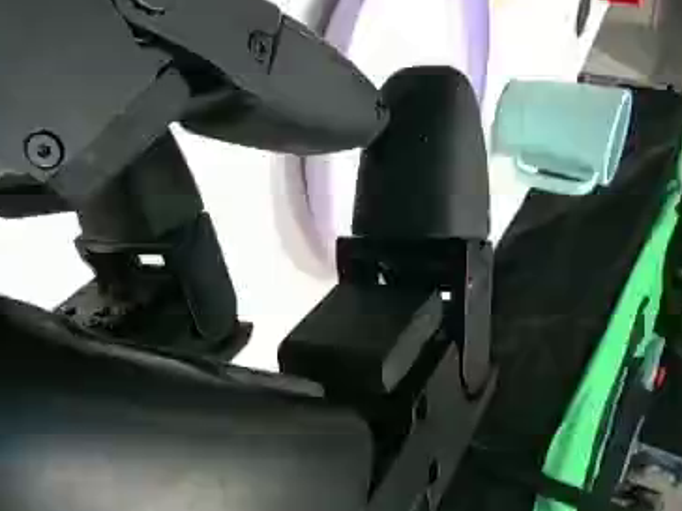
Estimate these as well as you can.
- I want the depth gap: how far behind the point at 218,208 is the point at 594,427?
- 70.3 cm
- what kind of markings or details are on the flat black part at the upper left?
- it has round screw heads set into its smooth, dark surface.
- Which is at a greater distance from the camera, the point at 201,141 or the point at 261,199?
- the point at 261,199
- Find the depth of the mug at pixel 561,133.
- 56.6 cm
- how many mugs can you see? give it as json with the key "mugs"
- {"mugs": 1}
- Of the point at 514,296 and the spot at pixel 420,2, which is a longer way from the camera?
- the point at 514,296
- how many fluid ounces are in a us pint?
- there are 16 us fluid ounces in a us pint.
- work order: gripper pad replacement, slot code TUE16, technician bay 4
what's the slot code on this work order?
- the slot code is TUE16.
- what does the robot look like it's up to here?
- it seems to be reaching its black gripper over a bright white surface to handle the tableware there.
